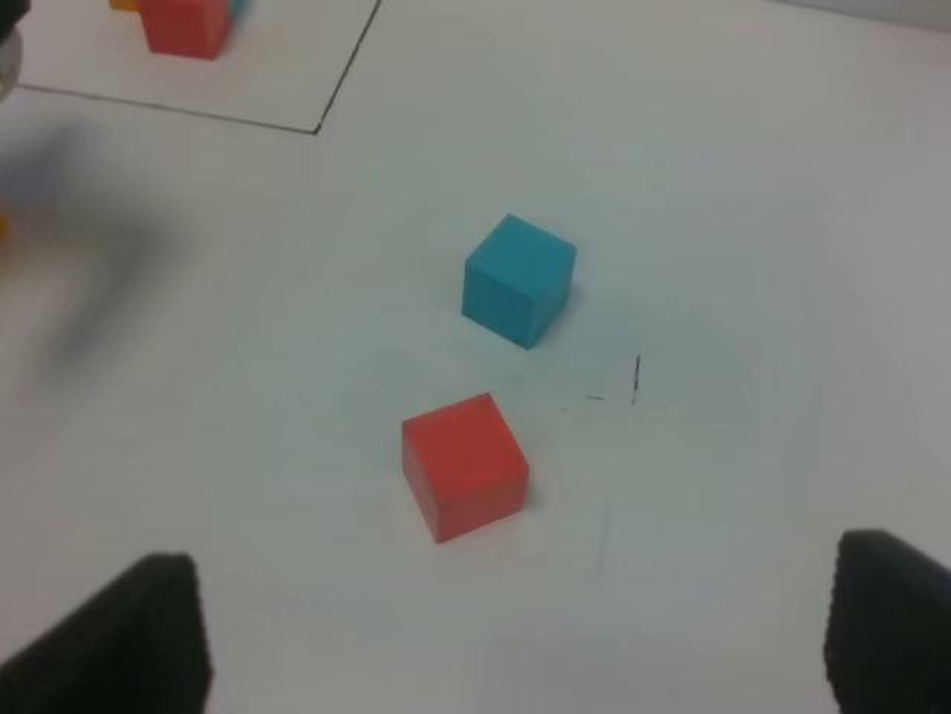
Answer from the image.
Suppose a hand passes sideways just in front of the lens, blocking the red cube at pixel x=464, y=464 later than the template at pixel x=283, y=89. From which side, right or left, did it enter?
left
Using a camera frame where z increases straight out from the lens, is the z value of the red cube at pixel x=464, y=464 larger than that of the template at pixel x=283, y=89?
no
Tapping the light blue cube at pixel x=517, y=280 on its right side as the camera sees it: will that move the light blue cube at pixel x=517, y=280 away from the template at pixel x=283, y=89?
no
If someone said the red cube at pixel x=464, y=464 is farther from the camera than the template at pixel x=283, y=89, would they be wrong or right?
wrong
